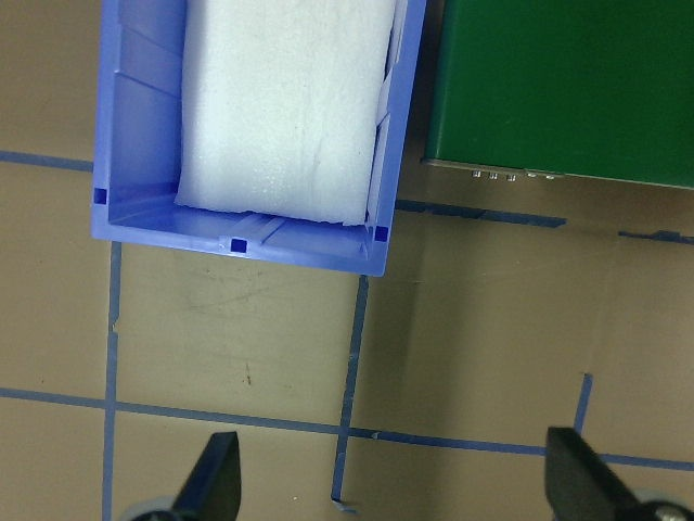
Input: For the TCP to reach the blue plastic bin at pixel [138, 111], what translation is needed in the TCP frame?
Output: The fingertips need to go 163 mm to the left, 143 mm up and 211 mm forward.
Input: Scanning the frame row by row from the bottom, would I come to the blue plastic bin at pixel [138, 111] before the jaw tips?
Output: No.
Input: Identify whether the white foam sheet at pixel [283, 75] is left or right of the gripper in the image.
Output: Easy: left.
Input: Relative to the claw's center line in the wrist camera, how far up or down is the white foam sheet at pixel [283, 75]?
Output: 185 mm up.
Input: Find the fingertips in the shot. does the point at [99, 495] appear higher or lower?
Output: In the shot, the point at [99, 495] appears lower than the fingertips.
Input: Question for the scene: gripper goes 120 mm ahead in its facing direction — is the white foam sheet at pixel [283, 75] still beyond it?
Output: Yes
